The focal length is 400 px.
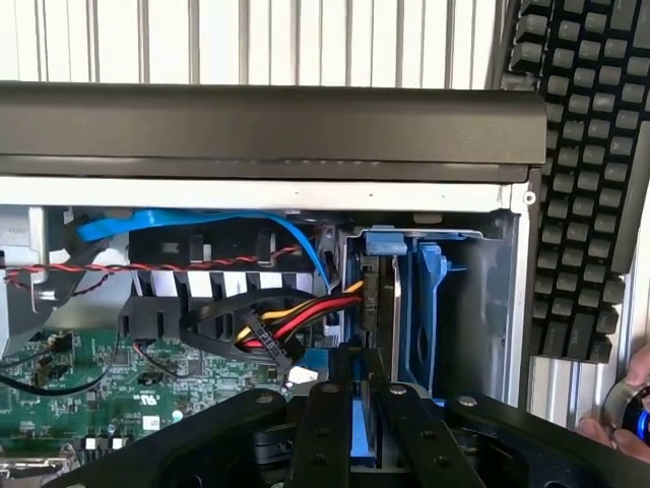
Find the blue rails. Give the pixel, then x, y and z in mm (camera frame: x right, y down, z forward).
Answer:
(427,304), at (52, 29, 204)

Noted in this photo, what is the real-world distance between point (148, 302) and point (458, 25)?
1.016 feet

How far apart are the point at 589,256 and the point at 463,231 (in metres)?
0.20

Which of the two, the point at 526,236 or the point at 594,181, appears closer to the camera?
the point at 526,236

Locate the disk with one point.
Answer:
[359,432]

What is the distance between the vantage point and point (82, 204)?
0.506 feet

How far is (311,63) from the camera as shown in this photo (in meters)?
0.32

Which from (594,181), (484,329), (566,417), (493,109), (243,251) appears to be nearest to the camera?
(493,109)

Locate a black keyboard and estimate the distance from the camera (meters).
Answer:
[579,163], 0.296 meters

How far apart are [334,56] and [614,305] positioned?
313mm

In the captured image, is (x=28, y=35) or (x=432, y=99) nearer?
(x=432, y=99)

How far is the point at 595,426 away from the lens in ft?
1.09

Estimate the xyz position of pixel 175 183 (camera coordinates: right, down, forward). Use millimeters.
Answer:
(-57, -25, 153)

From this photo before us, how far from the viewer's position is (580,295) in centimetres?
30.3

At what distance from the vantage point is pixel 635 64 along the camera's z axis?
0.29 metres

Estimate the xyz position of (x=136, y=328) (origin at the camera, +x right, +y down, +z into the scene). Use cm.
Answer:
(-11.2, 4.8, 23.6)

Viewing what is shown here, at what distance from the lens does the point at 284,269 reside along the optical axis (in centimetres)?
22.4

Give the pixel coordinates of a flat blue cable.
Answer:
[154,219]

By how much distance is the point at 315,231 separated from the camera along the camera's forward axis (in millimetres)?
220

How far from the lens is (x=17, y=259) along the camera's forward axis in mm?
169

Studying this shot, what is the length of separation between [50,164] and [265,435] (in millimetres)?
132
